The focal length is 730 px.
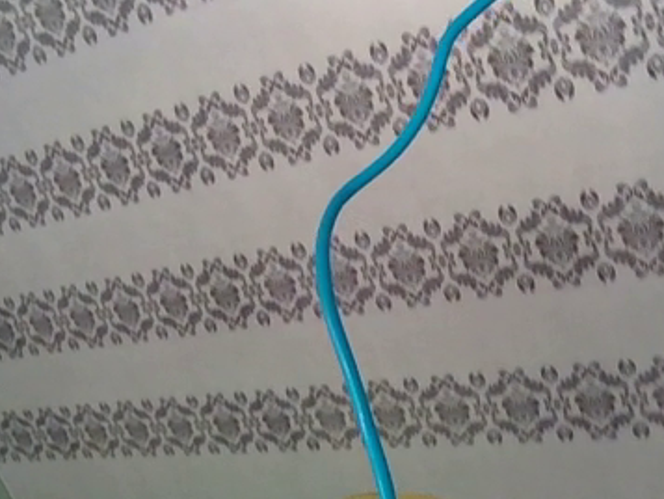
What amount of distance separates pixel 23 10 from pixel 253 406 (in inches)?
15.78

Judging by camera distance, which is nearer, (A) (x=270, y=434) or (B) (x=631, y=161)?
(B) (x=631, y=161)

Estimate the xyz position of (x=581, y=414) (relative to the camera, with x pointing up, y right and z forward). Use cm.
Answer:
(-13.0, 19.6, 56.1)

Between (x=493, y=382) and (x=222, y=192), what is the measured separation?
0.272 metres

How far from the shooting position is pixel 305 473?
0.711m

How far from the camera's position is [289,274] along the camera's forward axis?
0.624 m

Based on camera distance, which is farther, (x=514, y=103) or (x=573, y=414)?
(x=573, y=414)

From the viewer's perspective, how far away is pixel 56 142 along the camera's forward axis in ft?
2.199

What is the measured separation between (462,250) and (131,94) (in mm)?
300

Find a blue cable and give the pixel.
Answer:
[345, 345]

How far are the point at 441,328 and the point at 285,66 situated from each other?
23.6cm

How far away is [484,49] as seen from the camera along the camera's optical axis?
483 mm

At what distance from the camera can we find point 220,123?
0.592 m

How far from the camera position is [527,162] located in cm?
50.1

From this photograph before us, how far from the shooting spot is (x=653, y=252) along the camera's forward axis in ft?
1.599

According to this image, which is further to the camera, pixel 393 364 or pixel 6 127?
pixel 6 127

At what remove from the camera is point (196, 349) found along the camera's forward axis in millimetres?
703

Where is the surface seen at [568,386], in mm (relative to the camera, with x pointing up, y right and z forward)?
(-106, 184, 555)
